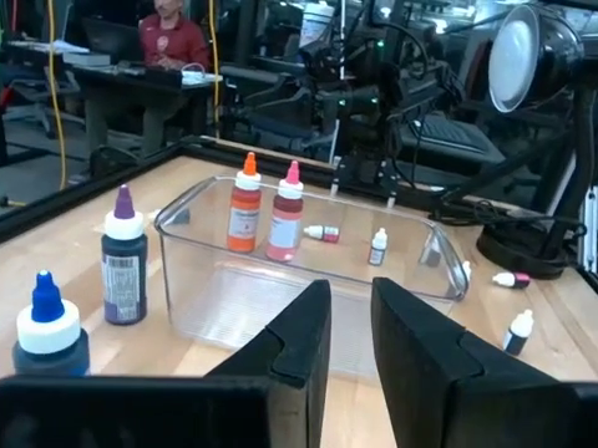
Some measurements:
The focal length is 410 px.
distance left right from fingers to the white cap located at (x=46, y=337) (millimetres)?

Laterally, the white cap located at (x=46, y=337) lies away from the gripper tips by 138mm to the left.

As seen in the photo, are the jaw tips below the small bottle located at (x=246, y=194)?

Yes.

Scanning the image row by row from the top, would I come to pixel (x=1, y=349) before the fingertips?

No.

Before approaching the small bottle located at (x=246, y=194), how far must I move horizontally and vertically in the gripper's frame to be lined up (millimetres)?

The sideways and vertical offset from the gripper's axis to the small bottle located at (x=246, y=194) is 81mm to the left and 66mm down.

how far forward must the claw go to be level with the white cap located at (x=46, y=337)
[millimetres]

Along the gripper's pointing direction, the white cap located at (x=46, y=337) lies ahead of the fingertips by 69mm.

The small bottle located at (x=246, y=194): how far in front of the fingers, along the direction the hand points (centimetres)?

Along where the gripper points, the separation between its tips and the small bottle located at (x=246, y=194) is 35.1cm.

